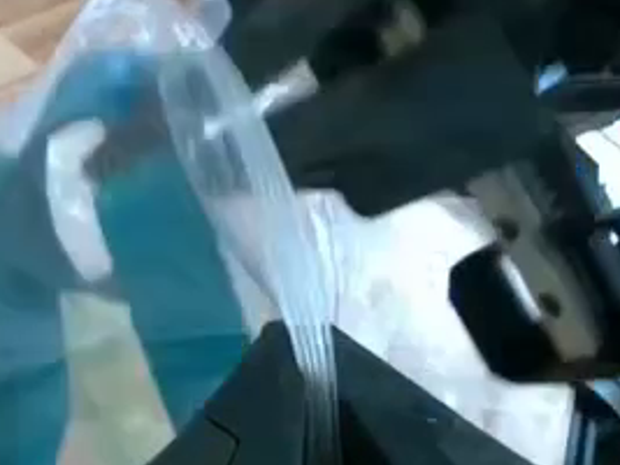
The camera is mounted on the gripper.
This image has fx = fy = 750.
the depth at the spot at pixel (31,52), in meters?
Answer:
Looks like 0.460 meters.
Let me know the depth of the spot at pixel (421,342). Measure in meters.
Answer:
Somewhere near 0.486 meters.
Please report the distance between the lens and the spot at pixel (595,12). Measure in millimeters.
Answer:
About 165 millimeters.
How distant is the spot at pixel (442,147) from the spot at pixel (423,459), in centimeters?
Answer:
Looks like 9.7 centimeters.
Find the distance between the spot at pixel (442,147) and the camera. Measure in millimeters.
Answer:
I'd estimate 156 millimeters.
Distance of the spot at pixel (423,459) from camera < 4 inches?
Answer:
yes
